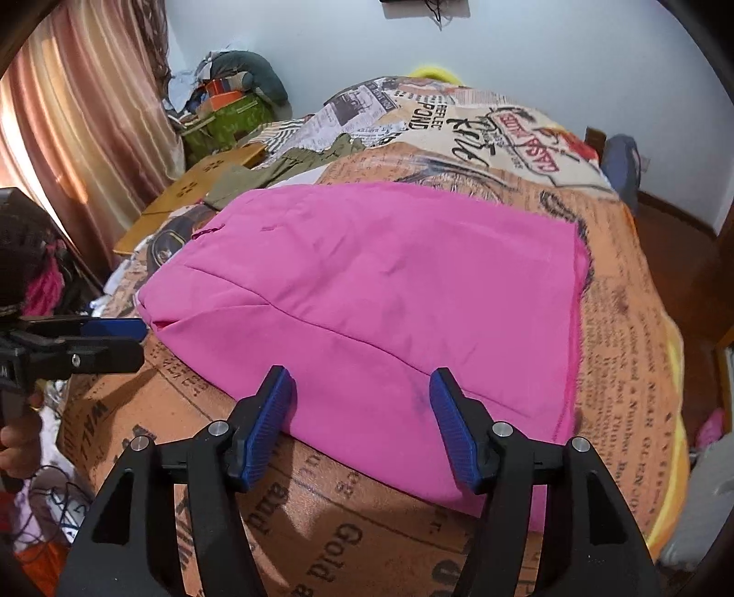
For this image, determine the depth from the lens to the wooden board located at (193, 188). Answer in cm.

67.8 cm

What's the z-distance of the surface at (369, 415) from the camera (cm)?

10.5 cm

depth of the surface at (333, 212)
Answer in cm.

20.0 cm

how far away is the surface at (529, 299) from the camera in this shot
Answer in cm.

16.4 cm

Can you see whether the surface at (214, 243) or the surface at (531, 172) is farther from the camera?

The surface at (531, 172)

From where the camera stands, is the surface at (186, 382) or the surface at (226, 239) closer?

The surface at (186, 382)

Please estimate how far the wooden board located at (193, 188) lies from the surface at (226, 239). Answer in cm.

68.3 cm

